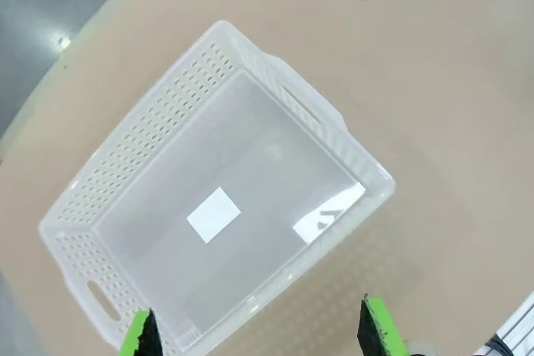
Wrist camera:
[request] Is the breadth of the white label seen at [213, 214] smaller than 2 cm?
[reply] no
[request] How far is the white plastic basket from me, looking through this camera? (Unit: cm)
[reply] around 39 cm
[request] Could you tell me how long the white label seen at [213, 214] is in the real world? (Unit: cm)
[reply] around 5 cm
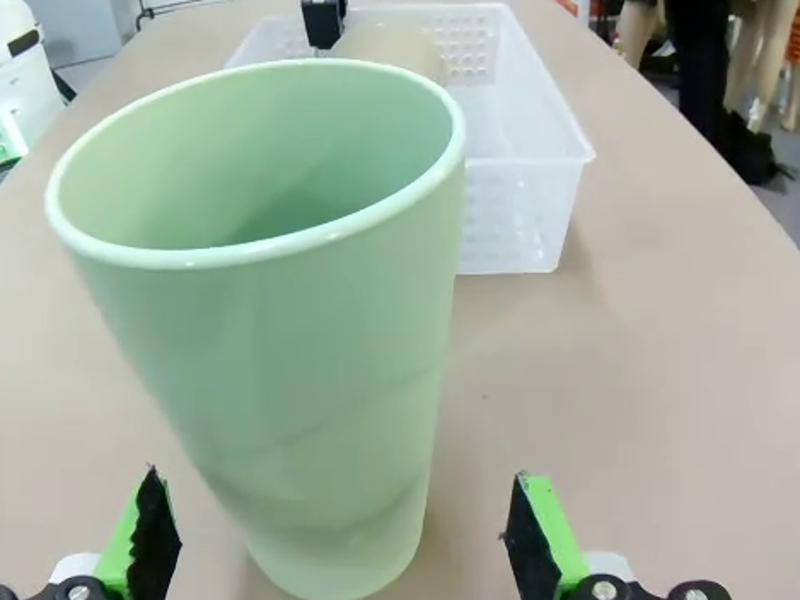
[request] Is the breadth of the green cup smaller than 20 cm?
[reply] yes
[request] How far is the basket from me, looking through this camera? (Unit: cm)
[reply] around 27 cm
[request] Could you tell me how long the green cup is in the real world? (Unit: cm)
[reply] around 12 cm
